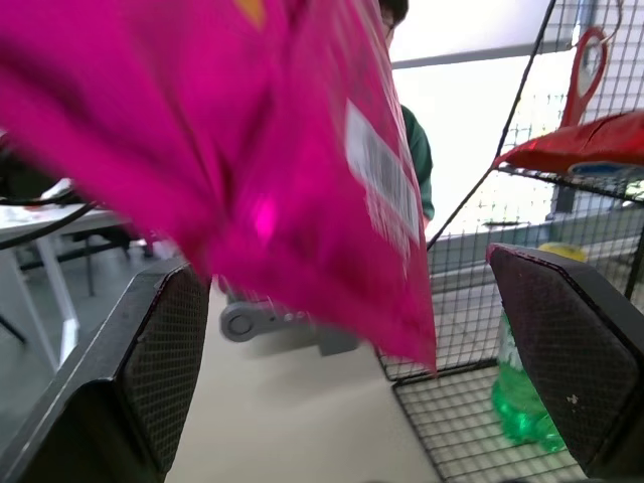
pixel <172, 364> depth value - 7.2 centimetres.
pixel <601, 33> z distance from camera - 28.8 centimetres.
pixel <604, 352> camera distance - 6.4 centimetres.
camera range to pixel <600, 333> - 6.5 centimetres.
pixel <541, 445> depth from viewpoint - 29.3 centimetres.
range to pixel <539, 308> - 8.1 centimetres.
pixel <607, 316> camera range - 6.4 centimetres.
